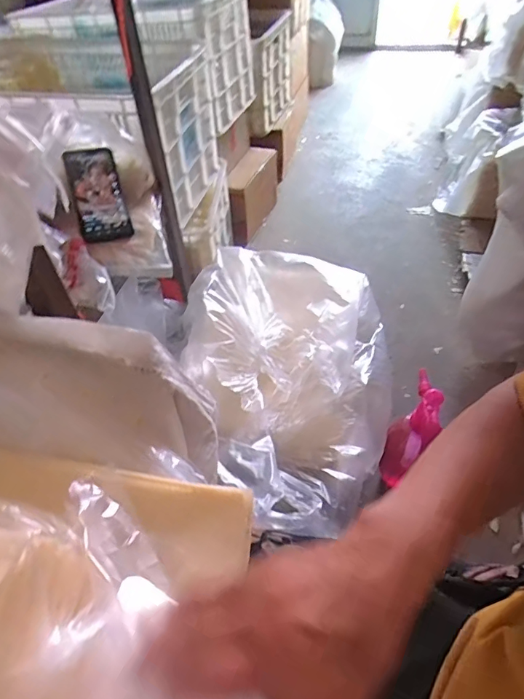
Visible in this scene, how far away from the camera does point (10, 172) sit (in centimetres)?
33.6

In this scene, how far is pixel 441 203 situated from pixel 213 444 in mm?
1503

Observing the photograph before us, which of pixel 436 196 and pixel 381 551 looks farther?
pixel 436 196

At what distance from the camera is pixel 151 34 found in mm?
1143

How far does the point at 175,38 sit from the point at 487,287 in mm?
990

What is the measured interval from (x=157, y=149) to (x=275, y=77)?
1.22 meters

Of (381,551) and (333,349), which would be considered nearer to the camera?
(381,551)

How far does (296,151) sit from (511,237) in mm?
1368

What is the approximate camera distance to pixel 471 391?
1222 mm

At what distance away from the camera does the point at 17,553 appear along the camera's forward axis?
0.878 feet

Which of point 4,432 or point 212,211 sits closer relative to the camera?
point 4,432

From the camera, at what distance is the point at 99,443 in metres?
0.44

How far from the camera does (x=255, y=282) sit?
3.055 ft

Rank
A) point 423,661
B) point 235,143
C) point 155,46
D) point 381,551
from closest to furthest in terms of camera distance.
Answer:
point 381,551
point 423,661
point 155,46
point 235,143

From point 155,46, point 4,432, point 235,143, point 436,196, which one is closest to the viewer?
point 4,432

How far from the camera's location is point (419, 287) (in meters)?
1.45

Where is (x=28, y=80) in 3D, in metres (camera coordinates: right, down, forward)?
(-0.594, -0.684, 1.155)

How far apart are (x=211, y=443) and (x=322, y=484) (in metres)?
0.24

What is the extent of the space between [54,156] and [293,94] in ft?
5.14

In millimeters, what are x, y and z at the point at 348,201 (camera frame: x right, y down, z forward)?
(339, -582, 1783)

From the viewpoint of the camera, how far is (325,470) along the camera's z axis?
68.9cm

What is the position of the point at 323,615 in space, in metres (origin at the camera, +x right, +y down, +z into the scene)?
(0.030, 0.129, 0.221)

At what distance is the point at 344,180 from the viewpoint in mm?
1865
